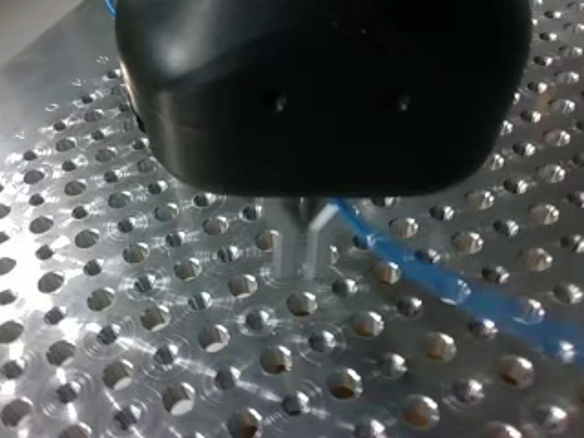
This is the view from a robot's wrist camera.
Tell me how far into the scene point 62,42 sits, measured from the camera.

11.2 inches.

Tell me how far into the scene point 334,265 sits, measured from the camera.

7.0 inches.

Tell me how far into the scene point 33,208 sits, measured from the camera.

8.0 inches.

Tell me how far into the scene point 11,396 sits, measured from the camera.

6.0 inches.

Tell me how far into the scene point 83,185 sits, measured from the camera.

8.3 inches.

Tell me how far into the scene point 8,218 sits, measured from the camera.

7.9 inches.

